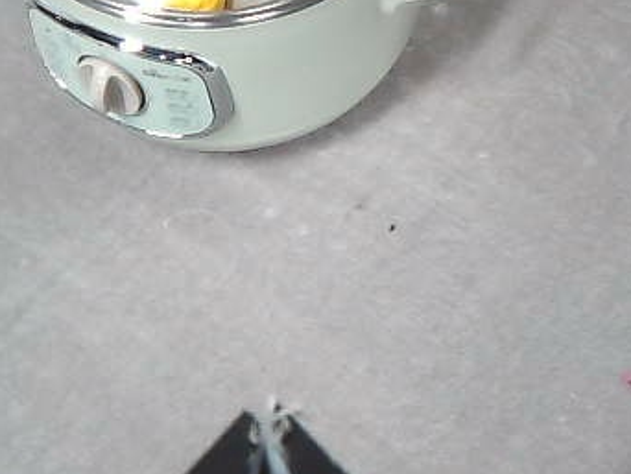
Say whether the spot at pixel (x=393, y=69) sits closer to the lens than the spot at pixel (x=43, y=34) does.
No

Find the distance between the spot at pixel (x=345, y=331) and the camera.
Roughly 47.9 cm.

Please tell me the depth of the spot at pixel (x=630, y=454) as seen from the camera.
45.1 cm or so.

What's the camera depth reading for the spot at pixel (x=93, y=166)?
Maybe 52.3 cm.

What depth does the camera see the spot at pixel (x=432, y=321) at?
It's roughly 48.2 cm from the lens.

